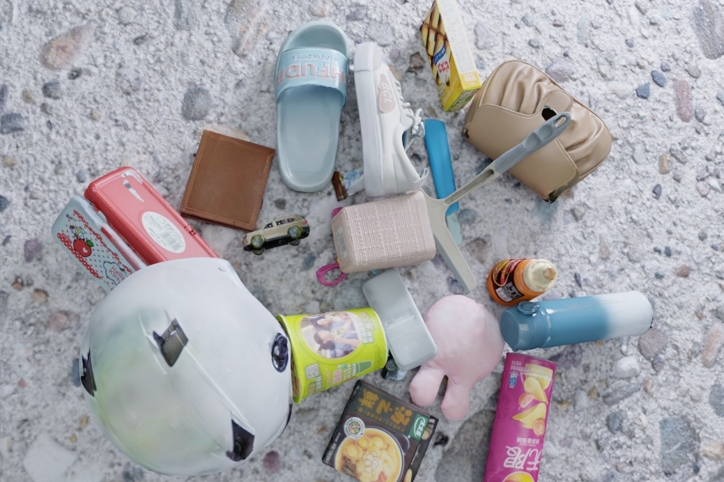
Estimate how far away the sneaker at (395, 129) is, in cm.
85.7
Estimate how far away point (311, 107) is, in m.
0.83
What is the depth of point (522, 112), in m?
0.86
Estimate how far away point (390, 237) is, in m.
0.80
